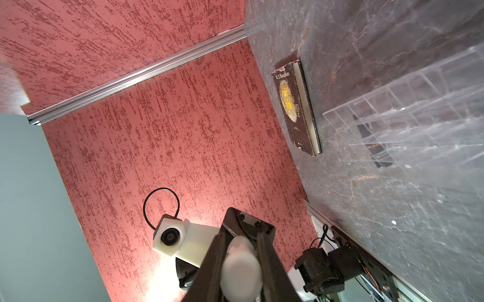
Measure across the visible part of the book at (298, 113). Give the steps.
Actual size ≈ 21.7 cm
Edges: (285, 65), (311, 155)
Size in pixels = √((311 − 285)² + (155 − 65)²) = 94 px
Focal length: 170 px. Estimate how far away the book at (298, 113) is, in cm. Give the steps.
Distance = focal length × actual size ÷ size in pixels = 170 × 21.7 ÷ 94 = 39.2 cm
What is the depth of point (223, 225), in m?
0.21
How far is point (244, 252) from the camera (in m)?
0.07
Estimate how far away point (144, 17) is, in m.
0.48
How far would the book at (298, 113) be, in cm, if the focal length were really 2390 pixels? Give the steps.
Distance = focal length × actual size ÷ size in pixels = 2390 × 21.7 ÷ 94 = 551.7 cm
